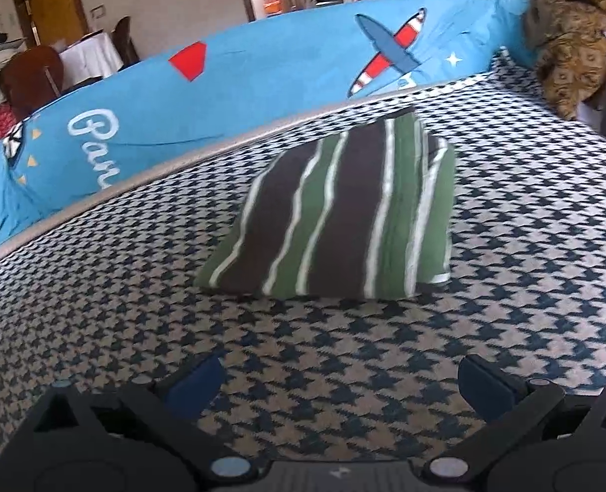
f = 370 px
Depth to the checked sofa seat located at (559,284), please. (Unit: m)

0.212 m.

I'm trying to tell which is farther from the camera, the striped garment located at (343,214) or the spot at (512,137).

The spot at (512,137).

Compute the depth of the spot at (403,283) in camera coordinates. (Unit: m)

0.229 m.

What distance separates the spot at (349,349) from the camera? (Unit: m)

0.225 m.

